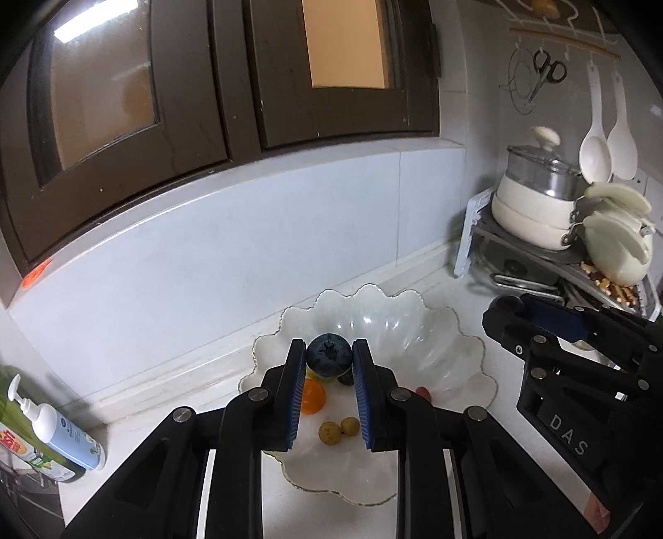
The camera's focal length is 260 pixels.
What's the camera depth reading for the surface at (240, 75)? (in centimetres) Roughly is fine. Return JSON.
Answer: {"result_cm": 22}
camera to the surface at (314, 154) distance pls
(in centimetres) Roughly is fine. Return JSON.
Answer: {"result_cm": 30}
The surface at (118, 370): less than 50 cm from camera? Return JSON.
Answer: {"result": true}
